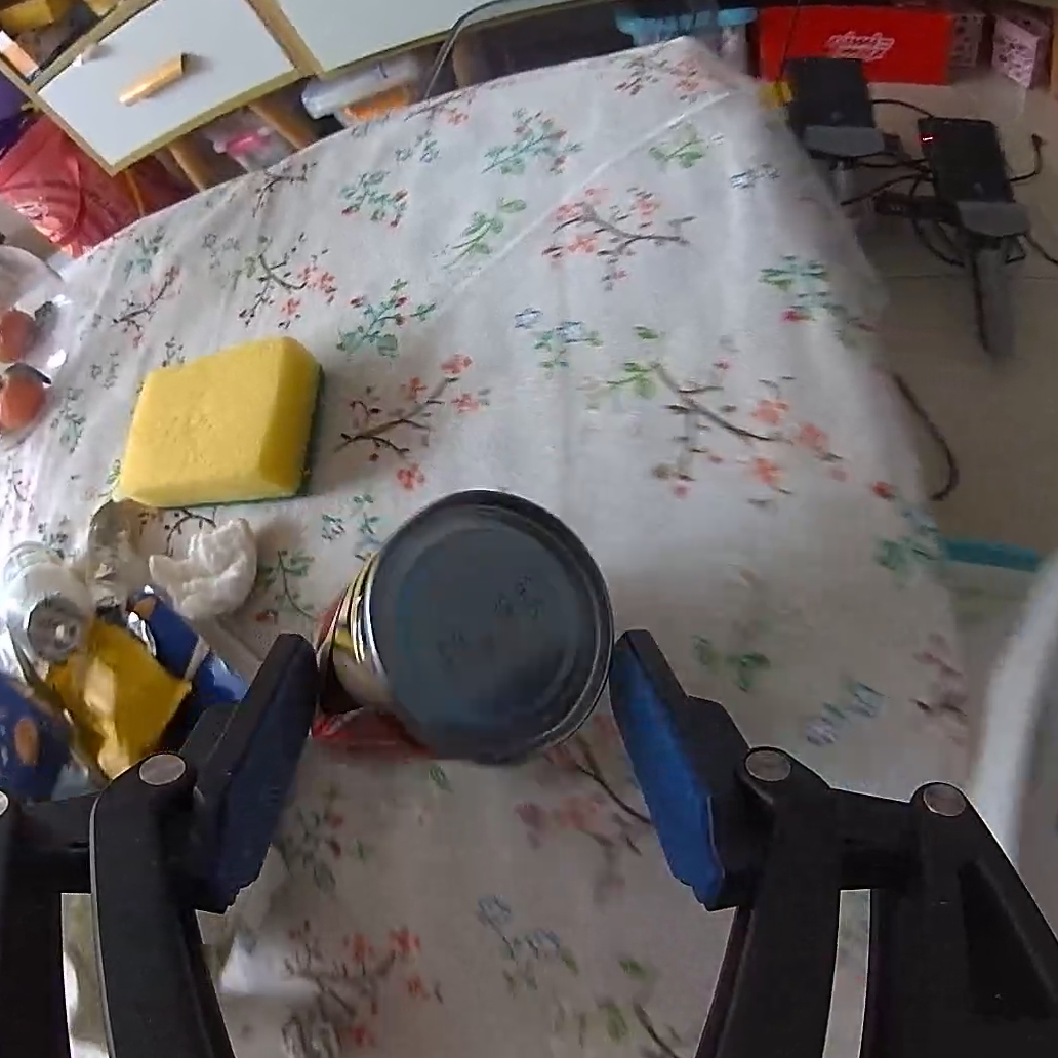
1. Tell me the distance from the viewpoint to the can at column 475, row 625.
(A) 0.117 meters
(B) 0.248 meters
(A)
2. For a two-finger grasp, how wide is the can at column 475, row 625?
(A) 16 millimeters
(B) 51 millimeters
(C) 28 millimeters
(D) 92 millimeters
(B)
